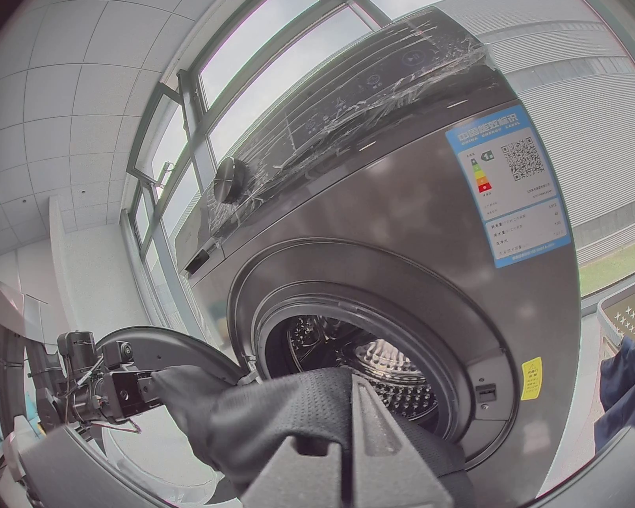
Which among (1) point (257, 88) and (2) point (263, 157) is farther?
(1) point (257, 88)

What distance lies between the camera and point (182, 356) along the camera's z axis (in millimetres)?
315

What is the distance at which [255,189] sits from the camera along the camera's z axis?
22.6 centimetres

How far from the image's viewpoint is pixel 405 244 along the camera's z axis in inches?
6.24

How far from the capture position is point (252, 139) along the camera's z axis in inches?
9.03

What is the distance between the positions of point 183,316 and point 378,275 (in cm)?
286.2

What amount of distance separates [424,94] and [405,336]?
0.21 m

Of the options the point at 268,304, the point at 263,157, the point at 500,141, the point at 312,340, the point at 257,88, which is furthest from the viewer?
the point at 257,88

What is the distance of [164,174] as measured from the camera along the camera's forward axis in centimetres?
195.2

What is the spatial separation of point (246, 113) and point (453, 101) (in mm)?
1586

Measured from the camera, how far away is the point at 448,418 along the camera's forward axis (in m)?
0.16

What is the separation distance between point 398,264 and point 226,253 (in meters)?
0.24

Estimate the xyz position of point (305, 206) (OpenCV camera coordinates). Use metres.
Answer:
(-0.013, -0.047, 0.203)

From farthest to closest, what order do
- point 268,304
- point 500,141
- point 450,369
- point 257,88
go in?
point 257,88, point 268,304, point 450,369, point 500,141

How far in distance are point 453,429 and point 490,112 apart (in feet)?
1.08

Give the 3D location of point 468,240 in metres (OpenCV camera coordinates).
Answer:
(0.113, -0.012, 0.129)

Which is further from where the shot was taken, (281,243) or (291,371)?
(291,371)

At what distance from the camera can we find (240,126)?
1319 mm

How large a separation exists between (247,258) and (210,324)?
245 millimetres

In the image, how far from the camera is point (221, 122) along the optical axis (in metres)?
1.44

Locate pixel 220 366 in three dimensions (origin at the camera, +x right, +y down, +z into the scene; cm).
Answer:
(-18.5, 20.6, 33.3)

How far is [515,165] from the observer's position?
99 mm

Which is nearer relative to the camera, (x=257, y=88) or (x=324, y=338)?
(x=324, y=338)
